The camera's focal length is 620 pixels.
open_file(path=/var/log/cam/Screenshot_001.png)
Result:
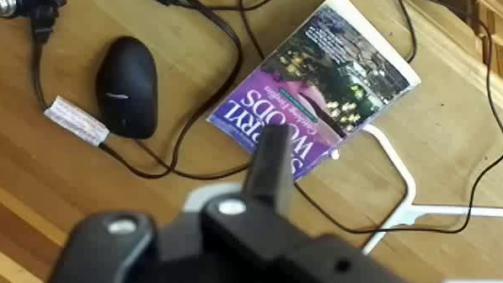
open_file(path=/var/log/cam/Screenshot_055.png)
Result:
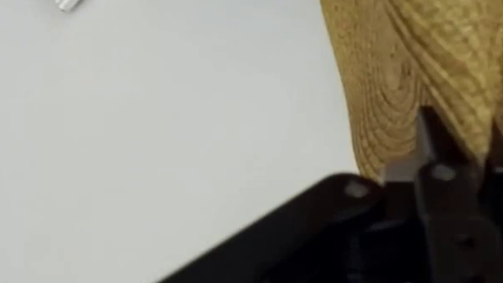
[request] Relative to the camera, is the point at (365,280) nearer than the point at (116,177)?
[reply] Yes.
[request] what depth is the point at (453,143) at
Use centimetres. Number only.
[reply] 14.2
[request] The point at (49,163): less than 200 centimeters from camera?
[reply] Yes.
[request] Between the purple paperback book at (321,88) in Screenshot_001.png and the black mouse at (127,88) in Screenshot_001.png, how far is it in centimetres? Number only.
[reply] 17.5
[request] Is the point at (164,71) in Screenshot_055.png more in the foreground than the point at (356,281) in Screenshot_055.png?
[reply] No.
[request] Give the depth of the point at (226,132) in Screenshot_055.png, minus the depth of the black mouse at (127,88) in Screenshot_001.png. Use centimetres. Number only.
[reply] 16.5
